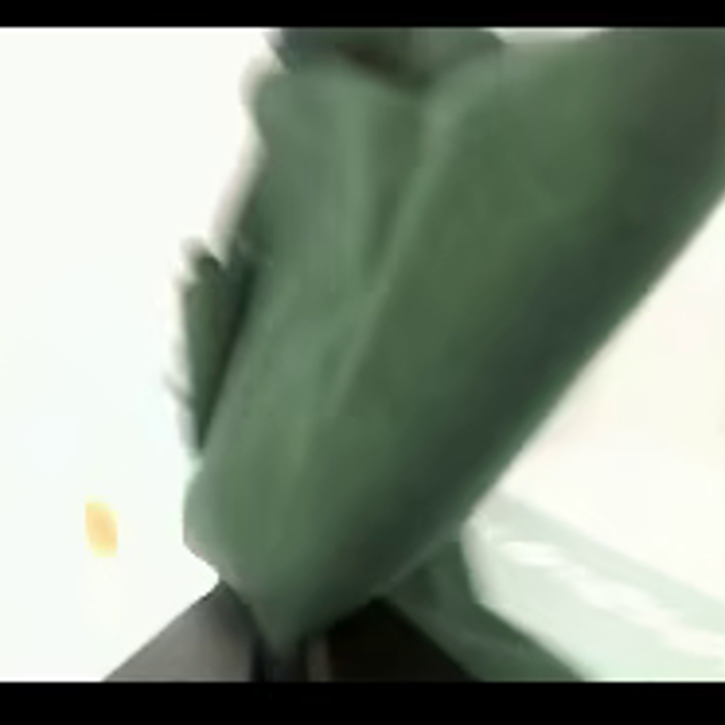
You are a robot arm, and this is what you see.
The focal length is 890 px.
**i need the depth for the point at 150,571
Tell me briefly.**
Roughly 50.1 cm from the viewpoint.

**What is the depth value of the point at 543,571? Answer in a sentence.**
The camera is 34.7 cm from the point at 543,571.

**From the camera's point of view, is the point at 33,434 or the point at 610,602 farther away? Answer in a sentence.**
My answer is the point at 33,434.

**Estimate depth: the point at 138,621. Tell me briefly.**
51.5 cm from the camera.

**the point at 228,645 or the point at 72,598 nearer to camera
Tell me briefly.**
Should be the point at 228,645.

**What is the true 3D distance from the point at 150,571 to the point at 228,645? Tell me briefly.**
Straight line: 38.1 cm.

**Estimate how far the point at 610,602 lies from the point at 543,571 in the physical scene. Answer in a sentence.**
My estimate is 2.6 cm.

